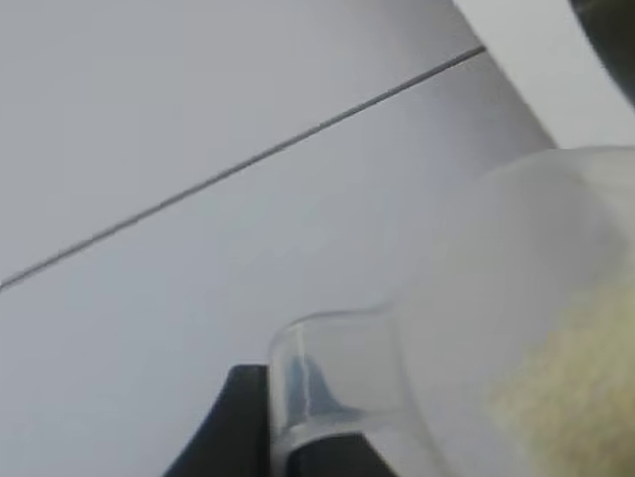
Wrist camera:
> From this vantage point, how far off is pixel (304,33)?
about 582 mm
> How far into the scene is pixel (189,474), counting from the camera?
about 85 mm
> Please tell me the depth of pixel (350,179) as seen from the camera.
about 549 mm
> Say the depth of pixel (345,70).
about 573 mm
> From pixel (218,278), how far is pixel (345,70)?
about 191 mm
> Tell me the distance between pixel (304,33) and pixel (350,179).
about 127 mm
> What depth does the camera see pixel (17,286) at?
about 522 mm
